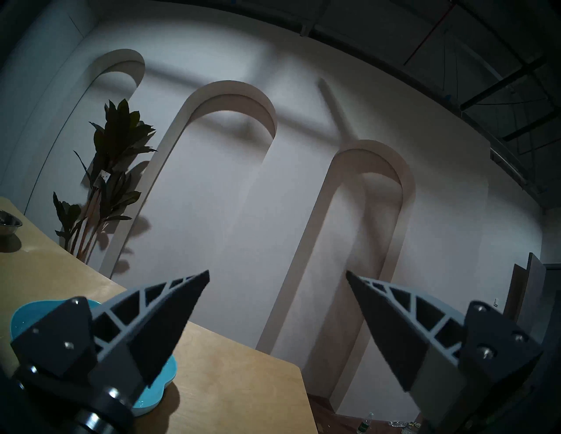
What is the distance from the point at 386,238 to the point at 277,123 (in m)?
1.361

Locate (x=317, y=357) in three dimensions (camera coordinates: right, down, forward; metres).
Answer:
(0.327, 1.155, 1.634)

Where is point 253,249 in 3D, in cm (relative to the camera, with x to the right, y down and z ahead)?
(-17.1, 23.7, 152.5)

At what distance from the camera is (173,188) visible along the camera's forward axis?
5.651 ft

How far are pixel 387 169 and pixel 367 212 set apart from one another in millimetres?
483

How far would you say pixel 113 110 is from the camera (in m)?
1.217

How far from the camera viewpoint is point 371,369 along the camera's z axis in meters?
1.461

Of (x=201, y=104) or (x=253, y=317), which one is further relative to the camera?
(x=201, y=104)

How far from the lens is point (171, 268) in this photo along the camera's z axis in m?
1.630

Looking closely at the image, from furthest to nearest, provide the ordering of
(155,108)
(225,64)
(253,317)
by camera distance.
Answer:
(225,64) > (155,108) > (253,317)

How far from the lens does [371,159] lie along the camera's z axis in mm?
1935

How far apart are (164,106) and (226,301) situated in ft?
5.281

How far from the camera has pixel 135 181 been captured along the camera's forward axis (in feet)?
4.951

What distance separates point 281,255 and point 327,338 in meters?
0.821

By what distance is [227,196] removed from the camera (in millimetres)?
1748

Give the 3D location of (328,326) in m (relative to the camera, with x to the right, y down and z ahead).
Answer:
(0.418, 0.901, 1.681)

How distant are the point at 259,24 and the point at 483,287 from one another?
3.576 meters

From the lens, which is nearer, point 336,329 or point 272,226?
point 272,226

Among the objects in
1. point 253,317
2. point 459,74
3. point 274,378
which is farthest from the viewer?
point 459,74

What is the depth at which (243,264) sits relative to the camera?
150.3 centimetres

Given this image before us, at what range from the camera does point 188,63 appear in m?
1.692

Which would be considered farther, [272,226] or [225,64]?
[225,64]

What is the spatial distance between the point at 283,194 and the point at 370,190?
0.853 meters
